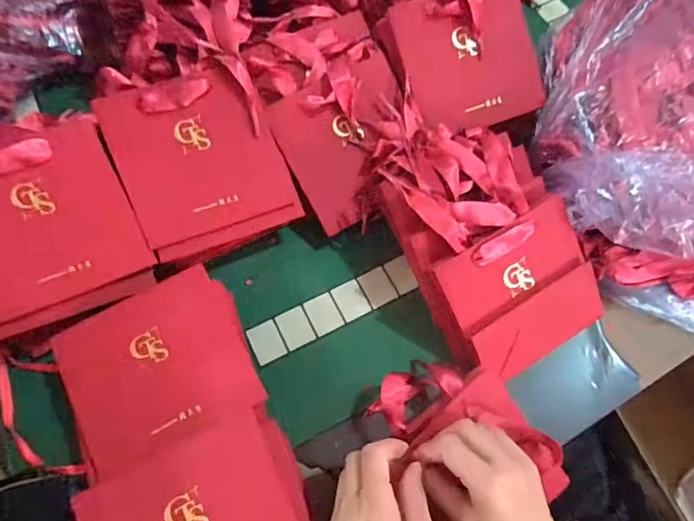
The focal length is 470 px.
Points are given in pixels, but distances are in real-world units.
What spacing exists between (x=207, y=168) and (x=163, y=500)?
285 millimetres

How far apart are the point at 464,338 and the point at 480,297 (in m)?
0.039

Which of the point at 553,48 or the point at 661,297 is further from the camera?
the point at 553,48

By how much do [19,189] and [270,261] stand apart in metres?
0.220

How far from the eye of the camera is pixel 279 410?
443mm

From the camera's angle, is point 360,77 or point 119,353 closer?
point 119,353

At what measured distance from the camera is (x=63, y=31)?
0.559 meters

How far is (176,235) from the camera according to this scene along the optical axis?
45.3 cm

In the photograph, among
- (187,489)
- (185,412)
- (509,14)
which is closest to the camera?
(187,489)

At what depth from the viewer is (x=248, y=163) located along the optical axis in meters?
0.464

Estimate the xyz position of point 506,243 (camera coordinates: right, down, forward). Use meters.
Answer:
(0.141, -0.014, 0.402)

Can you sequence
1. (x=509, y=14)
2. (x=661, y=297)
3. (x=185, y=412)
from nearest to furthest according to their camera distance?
1. (x=185, y=412)
2. (x=661, y=297)
3. (x=509, y=14)

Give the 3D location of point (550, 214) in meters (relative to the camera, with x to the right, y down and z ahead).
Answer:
(0.184, -0.041, 0.410)

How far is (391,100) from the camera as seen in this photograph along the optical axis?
0.496 m

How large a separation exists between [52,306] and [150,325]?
8.2 centimetres

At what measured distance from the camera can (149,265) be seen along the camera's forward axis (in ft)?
1.465

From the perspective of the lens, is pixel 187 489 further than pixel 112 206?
No

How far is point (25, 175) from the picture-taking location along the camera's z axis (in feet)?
1.395

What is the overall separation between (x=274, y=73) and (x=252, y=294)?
22.3 cm

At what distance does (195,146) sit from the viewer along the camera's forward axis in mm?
454

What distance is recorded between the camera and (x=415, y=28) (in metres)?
0.479

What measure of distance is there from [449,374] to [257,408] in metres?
0.169

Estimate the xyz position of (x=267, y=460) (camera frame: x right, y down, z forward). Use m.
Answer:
(-0.062, 0.158, 0.366)
